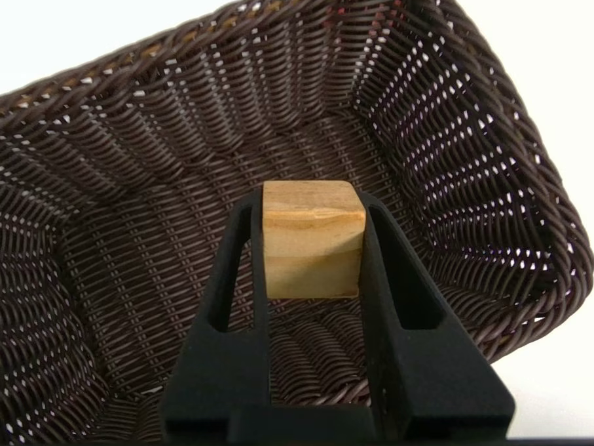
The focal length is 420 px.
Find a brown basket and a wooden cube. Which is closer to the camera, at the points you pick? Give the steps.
Brown basket: pixel (541, 195), depth ≈ 19.5 cm
Wooden cube: pixel (314, 240), depth ≈ 10.5 cm
Compare the depths: 10.5 < 19.5
Answer: wooden cube
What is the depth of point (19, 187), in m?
0.24
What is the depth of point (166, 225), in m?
0.28
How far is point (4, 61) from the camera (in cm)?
30.5
